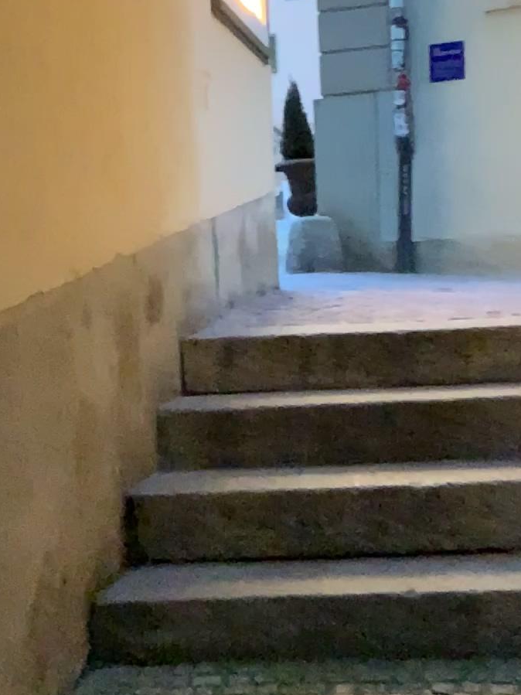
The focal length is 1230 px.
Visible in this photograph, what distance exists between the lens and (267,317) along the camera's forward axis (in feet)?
13.3

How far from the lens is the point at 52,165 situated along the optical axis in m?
2.58

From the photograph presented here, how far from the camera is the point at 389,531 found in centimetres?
303

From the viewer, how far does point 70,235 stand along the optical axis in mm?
2694

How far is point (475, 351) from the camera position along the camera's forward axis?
3632mm

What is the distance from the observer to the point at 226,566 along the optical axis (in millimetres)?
2953

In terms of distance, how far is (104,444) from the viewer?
2899 millimetres

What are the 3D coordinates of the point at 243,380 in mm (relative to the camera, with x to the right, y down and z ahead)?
(-47, 98, 3641)

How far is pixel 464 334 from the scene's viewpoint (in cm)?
368

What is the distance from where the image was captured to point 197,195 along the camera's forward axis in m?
3.93
